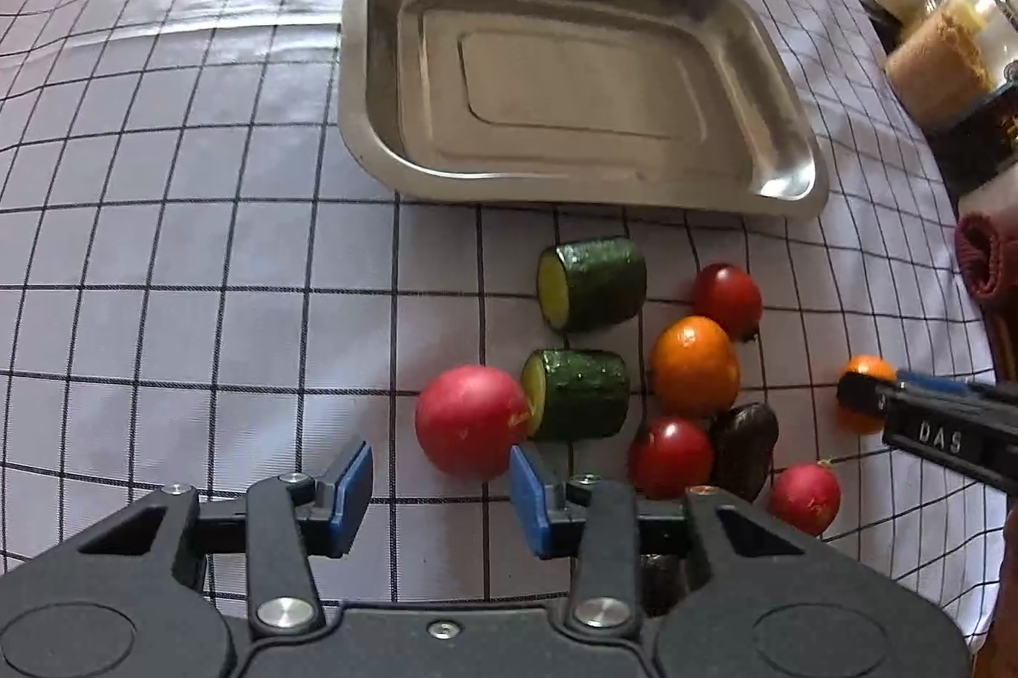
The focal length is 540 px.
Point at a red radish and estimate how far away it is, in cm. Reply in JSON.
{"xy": [471, 413], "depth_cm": 17.0}
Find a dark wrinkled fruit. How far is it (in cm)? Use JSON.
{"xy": [743, 436], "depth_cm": 19.3}
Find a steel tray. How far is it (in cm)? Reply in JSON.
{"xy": [507, 68], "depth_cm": 25.8}
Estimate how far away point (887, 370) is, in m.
0.203
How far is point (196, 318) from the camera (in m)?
0.204
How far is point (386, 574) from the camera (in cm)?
18.8
